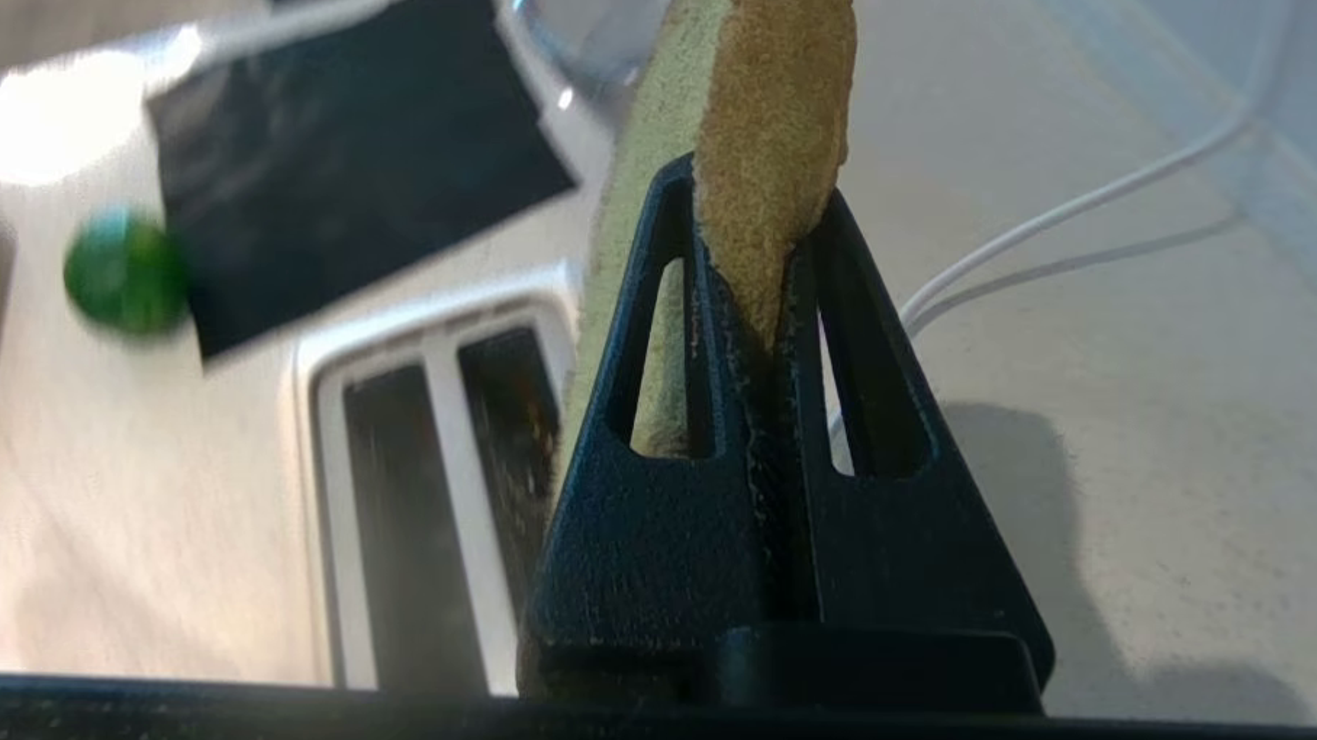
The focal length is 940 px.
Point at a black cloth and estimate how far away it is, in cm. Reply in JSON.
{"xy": [351, 145], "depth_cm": 66.3}
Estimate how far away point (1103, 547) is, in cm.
43.7
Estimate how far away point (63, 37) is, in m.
2.33
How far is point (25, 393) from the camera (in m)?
0.56
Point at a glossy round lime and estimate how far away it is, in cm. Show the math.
Location: (126, 273)
Edges: (125, 211), (125, 333)
Size in the image = 333 - 211 = 122 px
Actual size ≈ 7.4 cm
Distance = focal length · actual size / size in the image = 940 · 7.4 / 122 = 57.0 cm
